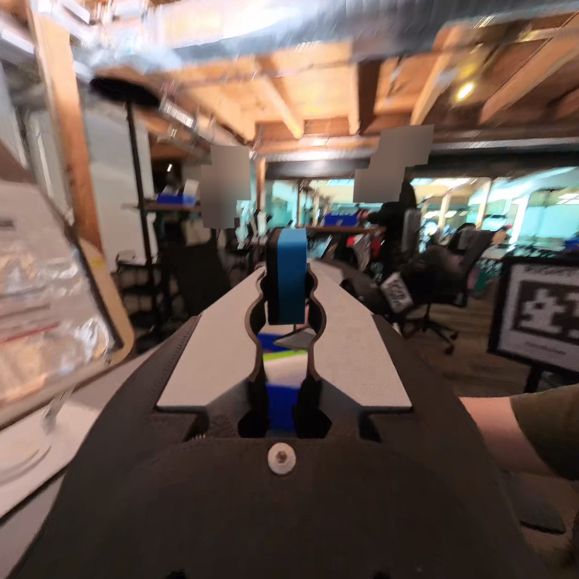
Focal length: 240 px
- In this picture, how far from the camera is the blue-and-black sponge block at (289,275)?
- 12.5 centimetres
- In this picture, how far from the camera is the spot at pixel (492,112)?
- 432.0 centimetres
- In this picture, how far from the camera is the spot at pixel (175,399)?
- 6.6 centimetres
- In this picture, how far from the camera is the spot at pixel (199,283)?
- 119.1 centimetres
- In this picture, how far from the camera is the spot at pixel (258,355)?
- 7.8 centimetres
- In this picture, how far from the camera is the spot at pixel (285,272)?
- 12.4 centimetres
